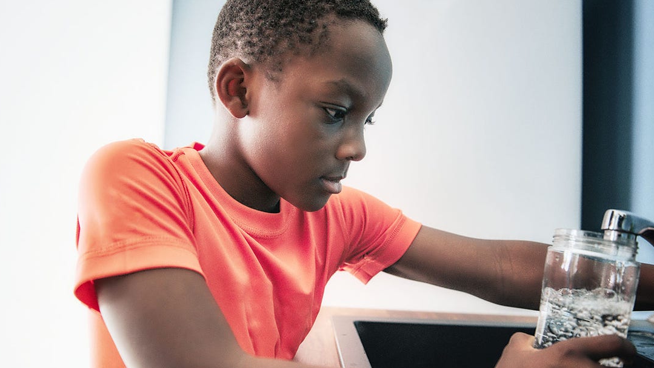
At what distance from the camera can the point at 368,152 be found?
1314 mm

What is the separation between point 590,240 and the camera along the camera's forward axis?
51 cm

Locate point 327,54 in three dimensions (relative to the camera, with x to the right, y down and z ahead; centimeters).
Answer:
(0, -16, 59)

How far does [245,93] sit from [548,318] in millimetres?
471

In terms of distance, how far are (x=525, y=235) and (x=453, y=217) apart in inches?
7.9

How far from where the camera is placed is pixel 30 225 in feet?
2.31

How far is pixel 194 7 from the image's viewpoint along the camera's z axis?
135 centimetres

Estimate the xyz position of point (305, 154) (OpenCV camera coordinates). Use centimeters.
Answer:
(-3, -4, 60)

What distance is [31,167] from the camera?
2.27 feet

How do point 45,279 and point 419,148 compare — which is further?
point 419,148

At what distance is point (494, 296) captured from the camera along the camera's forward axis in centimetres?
82

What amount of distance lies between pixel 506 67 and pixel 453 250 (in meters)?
0.71

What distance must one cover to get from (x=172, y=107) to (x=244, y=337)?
90cm

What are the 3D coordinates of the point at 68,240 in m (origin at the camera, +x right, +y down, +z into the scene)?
(-0.48, 0.10, 0.84)

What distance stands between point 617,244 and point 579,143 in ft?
2.99

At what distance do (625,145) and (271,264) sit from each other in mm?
990

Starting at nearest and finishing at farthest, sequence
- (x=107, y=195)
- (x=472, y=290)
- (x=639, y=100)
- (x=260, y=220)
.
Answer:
1. (x=107, y=195)
2. (x=260, y=220)
3. (x=472, y=290)
4. (x=639, y=100)

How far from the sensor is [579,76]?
51.8 inches

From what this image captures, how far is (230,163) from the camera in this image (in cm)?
69

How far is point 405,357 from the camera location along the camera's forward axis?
93 cm

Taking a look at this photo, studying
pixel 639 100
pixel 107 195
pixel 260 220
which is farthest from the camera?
pixel 639 100

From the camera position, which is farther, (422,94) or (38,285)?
(422,94)

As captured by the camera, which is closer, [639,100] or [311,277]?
[311,277]
